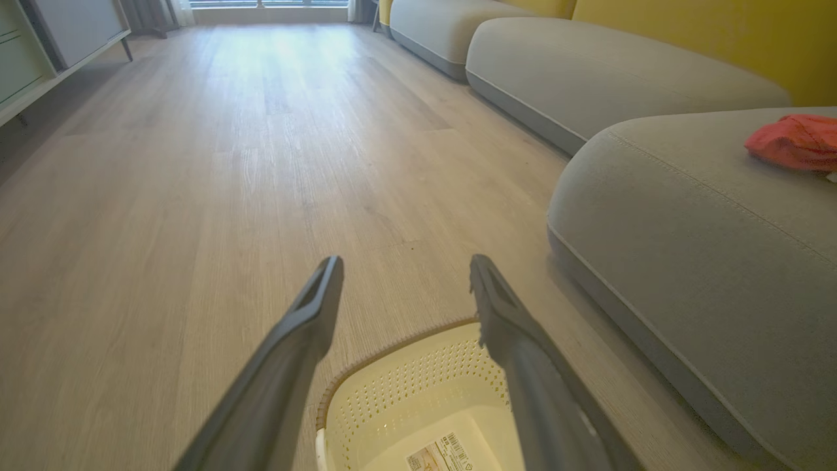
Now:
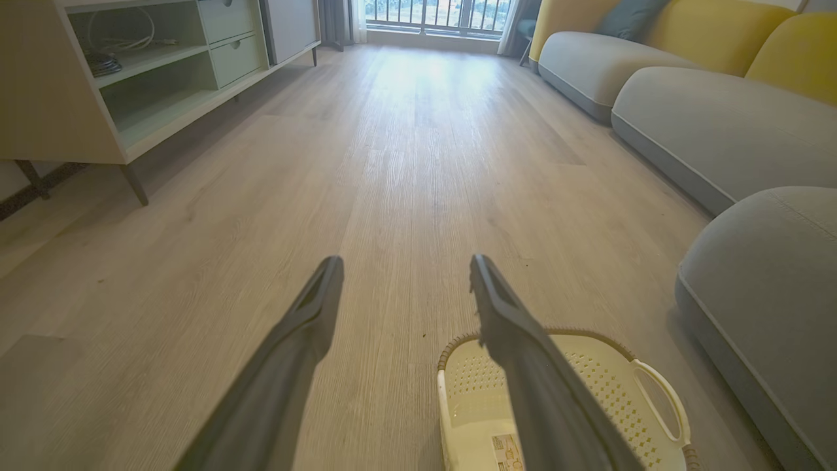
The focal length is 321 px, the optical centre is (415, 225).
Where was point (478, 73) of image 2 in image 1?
[331, 45]
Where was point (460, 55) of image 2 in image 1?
[309, 27]
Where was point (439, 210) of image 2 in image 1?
[310, 209]
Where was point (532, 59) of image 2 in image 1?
[383, 23]
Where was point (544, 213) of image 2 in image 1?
[421, 186]
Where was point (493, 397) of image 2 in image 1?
[398, 412]
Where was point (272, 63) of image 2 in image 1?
[59, 68]
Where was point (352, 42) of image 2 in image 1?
[176, 25]
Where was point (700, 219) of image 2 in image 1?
[558, 160]
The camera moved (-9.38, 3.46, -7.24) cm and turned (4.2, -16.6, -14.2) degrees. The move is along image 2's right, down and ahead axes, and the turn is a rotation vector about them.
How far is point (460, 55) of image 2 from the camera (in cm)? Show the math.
In image 1: (309, 27)
Lens distortion: small
Without the rotation = (309, 27) rotated by (-4.2, 16.6, 14.2) degrees = (452, 56)
Shift in x = 452 - 460 = -8 px, too small to triangulate
Depth by eye ~ 322.4 cm
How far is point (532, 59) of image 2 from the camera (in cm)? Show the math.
In image 1: (383, 23)
Lens distortion: small
Without the rotation = (383, 23) rotated by (-4.2, 16.6, 14.2) degrees = (523, 58)
Shift in x = 523 - 532 = -9 px, too small to triangulate
Depth by eye ~ 280.7 cm
